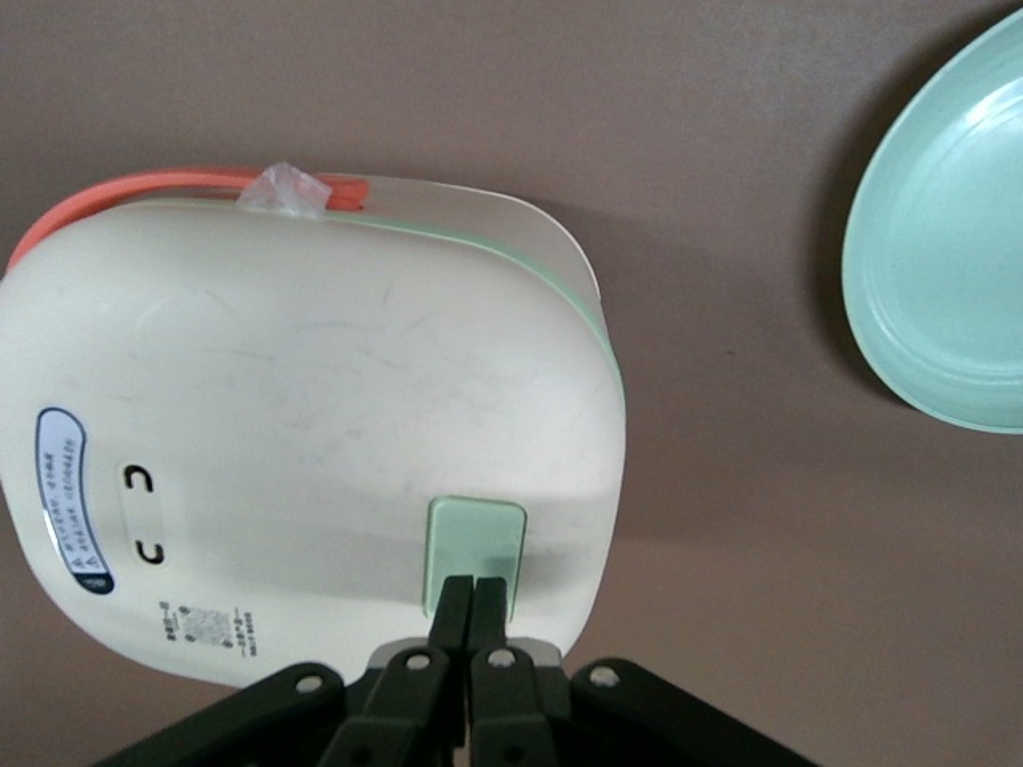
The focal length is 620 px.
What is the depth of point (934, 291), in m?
0.299
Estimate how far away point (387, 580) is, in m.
0.174
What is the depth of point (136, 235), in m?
0.151
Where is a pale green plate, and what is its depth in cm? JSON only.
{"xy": [945, 248], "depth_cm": 29.1}
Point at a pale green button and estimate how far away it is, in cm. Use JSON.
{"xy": [473, 545], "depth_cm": 16.7}
